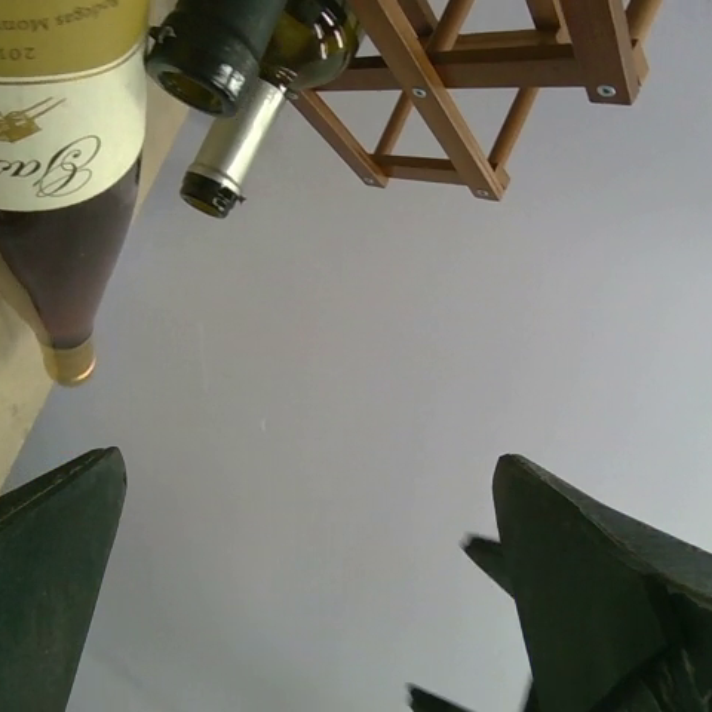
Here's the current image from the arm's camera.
When adding a border on one side to centre the wine rack at <577, 51>, which side gets the border, right or left?
1) right
2) left
Answer:
1)
If x were measured leftward from the right edge, which of the wine bottle at <211, 36> and the image centre would have the higher x, the object or the centre?
1) the centre
2) the object
Answer:
2)
